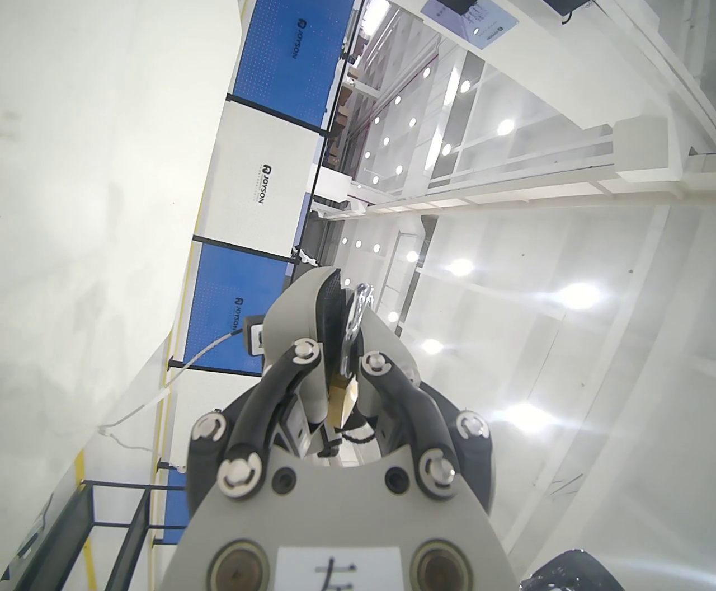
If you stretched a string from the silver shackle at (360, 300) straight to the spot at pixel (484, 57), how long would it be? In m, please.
4.174 m
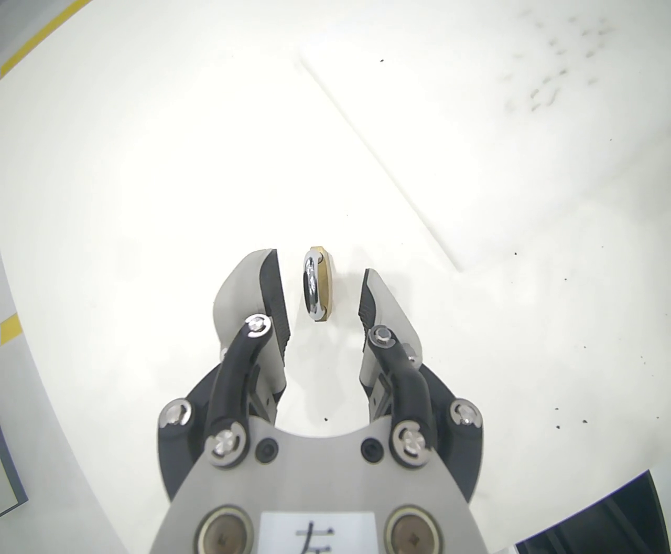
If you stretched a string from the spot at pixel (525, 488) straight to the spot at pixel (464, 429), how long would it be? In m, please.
0.181 m
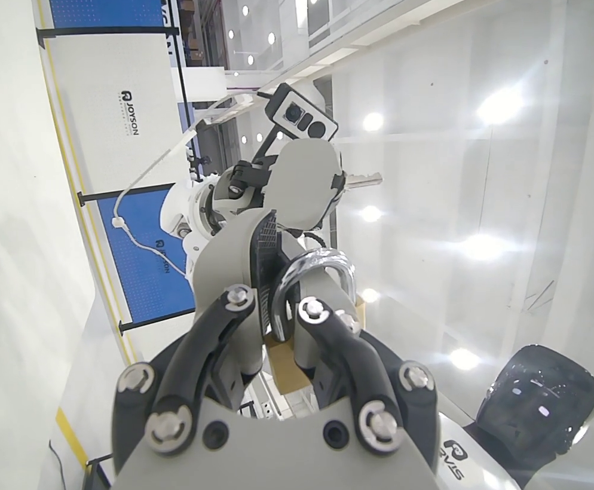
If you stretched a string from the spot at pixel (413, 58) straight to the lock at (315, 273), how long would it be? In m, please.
5.832 m
